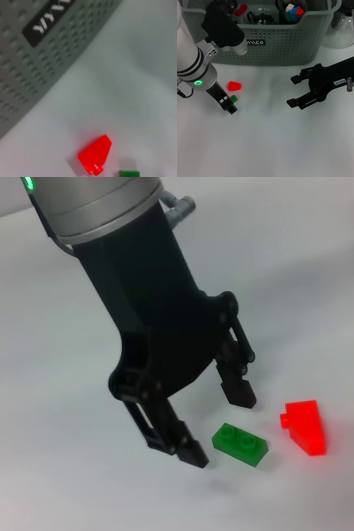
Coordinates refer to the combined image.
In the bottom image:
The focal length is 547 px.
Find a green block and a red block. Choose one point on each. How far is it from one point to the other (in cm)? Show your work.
Green block: at (240, 444), depth ≈ 33.5 cm
Red block: at (304, 426), depth ≈ 32.7 cm
Difference in the image plane ≈ 3.9 cm
Depth difference = 33.5 - 32.7 = 0.8 cm
Straight-line distance = √(difference in the image plane² + depth difference²) = √(3.9² + 0.8²) = 4.0 cm
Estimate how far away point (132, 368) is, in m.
0.279
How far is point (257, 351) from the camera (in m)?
0.407
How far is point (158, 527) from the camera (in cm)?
31.7
